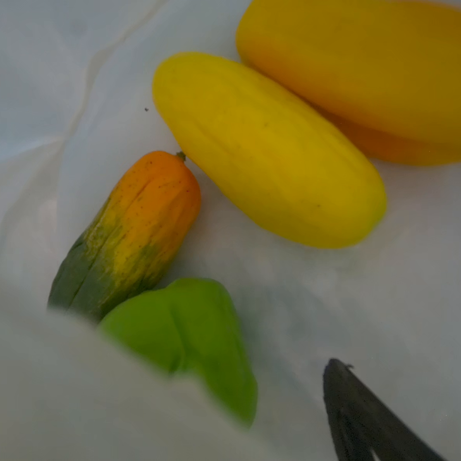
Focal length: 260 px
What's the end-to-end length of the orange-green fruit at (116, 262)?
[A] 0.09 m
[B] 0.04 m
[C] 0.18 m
[A]
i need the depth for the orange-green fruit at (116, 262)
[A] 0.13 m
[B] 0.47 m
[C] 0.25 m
[A]
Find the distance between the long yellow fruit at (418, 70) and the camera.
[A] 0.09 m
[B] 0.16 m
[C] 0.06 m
[A]
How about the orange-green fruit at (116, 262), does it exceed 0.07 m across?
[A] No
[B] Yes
[A]
